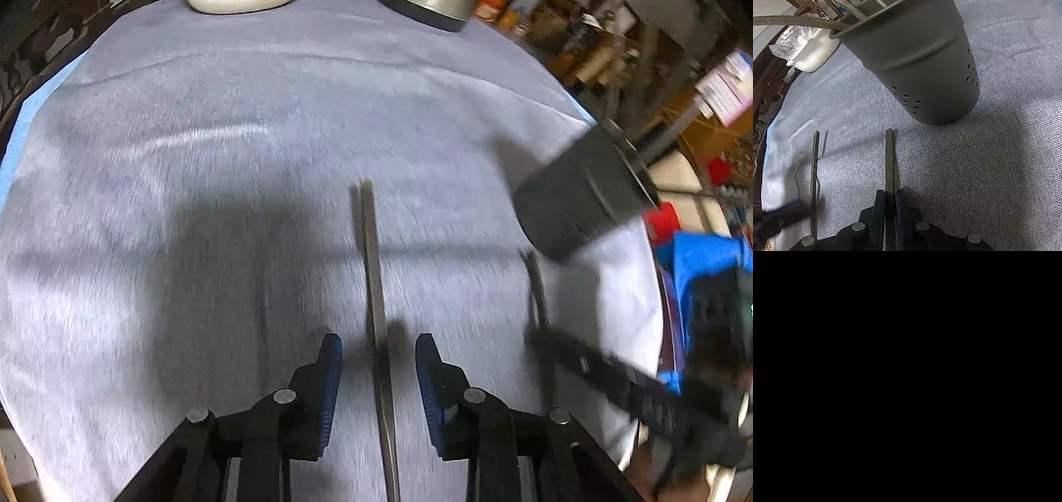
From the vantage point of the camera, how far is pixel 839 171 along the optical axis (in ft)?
0.54

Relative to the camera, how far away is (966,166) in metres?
0.11

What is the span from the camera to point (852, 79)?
9.77 inches

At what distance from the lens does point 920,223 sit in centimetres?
7.5

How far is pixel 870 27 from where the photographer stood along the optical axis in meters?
0.06

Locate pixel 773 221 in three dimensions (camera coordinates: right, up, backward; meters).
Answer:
(-0.118, -0.081, -0.089)

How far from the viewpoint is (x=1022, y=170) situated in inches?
3.49

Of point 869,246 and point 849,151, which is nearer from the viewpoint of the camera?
point 869,246

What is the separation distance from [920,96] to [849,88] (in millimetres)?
169

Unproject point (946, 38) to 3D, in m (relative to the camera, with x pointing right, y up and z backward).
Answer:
(0.021, 0.045, -0.075)

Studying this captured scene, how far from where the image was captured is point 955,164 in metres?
0.11

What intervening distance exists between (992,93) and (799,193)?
0.27 m

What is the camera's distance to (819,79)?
341 mm

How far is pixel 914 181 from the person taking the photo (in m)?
0.12

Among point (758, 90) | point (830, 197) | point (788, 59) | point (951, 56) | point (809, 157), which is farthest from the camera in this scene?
point (758, 90)

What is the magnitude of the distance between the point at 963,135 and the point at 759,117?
0.60 meters

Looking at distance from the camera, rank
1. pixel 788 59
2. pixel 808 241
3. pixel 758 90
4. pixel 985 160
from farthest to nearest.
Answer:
pixel 758 90 → pixel 788 59 → pixel 985 160 → pixel 808 241

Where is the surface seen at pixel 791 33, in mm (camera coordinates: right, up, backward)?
(-275, 251, -292)

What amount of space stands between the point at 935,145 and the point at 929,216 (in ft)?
0.18

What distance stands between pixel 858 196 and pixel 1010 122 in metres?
0.15

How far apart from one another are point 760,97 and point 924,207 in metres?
0.61

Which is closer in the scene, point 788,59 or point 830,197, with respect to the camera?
point 830,197

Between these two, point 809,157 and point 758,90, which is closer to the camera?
point 809,157
